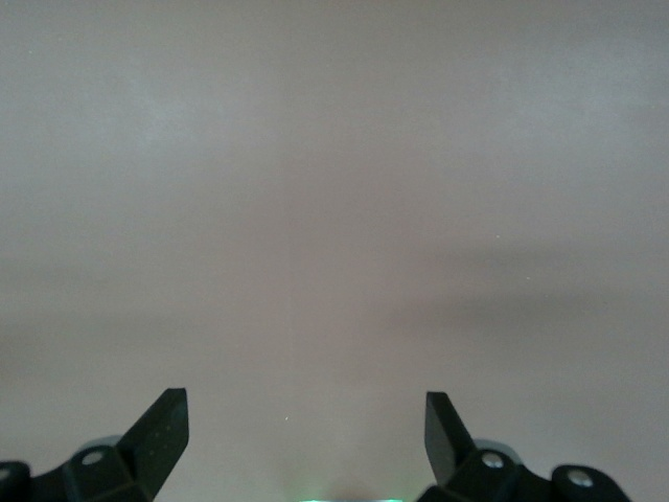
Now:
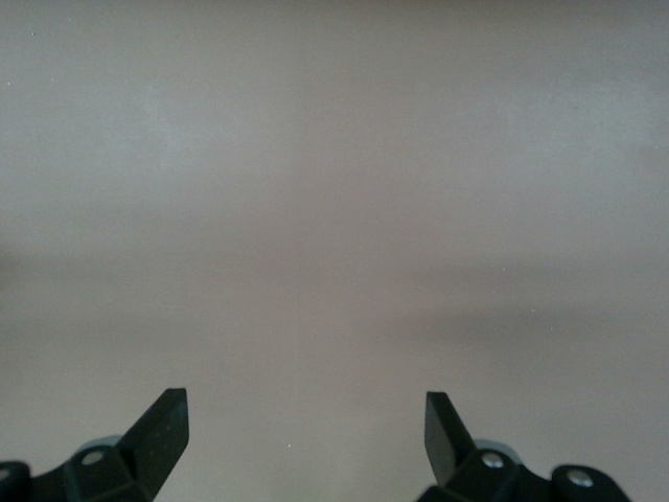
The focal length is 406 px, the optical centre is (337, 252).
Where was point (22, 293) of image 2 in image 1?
[13, 272]
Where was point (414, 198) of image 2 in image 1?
[405, 165]
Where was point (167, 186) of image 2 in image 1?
[154, 160]
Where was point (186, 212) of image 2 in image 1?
[174, 186]
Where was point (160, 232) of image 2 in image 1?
[148, 207]
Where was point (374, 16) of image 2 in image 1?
out of view
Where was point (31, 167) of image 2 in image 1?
[14, 144]
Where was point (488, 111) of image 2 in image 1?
[479, 73]
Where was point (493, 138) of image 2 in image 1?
[485, 102]
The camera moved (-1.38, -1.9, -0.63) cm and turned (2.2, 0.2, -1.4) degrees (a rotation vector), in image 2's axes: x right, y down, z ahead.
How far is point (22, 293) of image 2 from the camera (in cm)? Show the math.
Same point in image 1: (13, 272)
Lens distortion: small
With the camera's turn undone = (13, 272) rotated by (-2.2, -0.2, 1.4) degrees = (9, 280)
Parallax in x = 9 - 22 = -13 px
Pixels from centre = 9 - 337 = -328 px
Depth = (focal length * move right - pixels from centre * move ahead) / parallax = (406 * (-1.38) - (-328) * (-0.63)) / (-13) = (-560.28 - 206.64) / (-13) = -766.92 / (-13) = 59.0 cm
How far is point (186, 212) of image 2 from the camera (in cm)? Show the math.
Same point in image 1: (174, 186)
Lens distortion: small
With the camera's turn undone = (174, 186) rotated by (-2.2, -0.2, 1.4) degrees = (175, 198)
Parallax in y = 198 - 212 = -14 px
Pixels from centre = 198 - 252 = -54 px
Depth = (focal length * move down - pixels from centre * move ahead) / parallax = (406 * (-1.9) - (-54) * (-0.63)) / (-14) = (-771.4 - 34.02) / (-14) = -805.42 / (-14) = 57.5 cm
